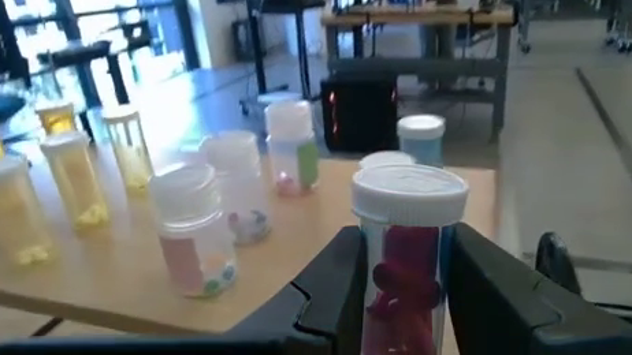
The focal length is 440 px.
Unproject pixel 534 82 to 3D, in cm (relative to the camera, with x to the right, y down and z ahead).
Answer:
(207.9, -90.5, 399.6)

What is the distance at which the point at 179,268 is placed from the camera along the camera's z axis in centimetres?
22.2

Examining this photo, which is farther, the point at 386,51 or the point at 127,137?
the point at 386,51

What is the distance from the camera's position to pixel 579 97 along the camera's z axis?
3.485 m

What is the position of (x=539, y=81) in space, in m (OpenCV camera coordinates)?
(2.128, -0.917, 3.984)

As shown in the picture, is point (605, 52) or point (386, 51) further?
point (605, 52)

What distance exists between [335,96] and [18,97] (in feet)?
7.072

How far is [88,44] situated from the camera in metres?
2.578

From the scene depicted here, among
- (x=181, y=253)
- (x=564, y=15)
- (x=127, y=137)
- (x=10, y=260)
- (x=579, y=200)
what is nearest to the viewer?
(x=181, y=253)

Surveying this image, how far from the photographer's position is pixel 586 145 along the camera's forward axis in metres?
2.665

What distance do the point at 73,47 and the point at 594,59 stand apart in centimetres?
472.6

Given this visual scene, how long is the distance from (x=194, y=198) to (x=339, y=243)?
0.135m

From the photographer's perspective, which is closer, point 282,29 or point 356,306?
point 356,306

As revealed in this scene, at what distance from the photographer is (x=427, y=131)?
0.244 m

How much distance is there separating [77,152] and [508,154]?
2.723 m

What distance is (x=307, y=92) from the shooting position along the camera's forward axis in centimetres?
364.6

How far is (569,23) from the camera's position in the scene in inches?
206.64

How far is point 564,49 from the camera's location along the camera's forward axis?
4.827m

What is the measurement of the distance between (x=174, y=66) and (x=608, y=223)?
449.1cm

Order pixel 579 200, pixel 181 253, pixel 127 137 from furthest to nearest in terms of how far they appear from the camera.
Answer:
pixel 579 200 > pixel 127 137 > pixel 181 253

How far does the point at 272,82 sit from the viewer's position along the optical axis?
4.189 meters

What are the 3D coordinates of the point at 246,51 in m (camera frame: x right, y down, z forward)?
(-0.830, -1.561, 5.550)

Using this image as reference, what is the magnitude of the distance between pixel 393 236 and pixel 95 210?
10.52 inches
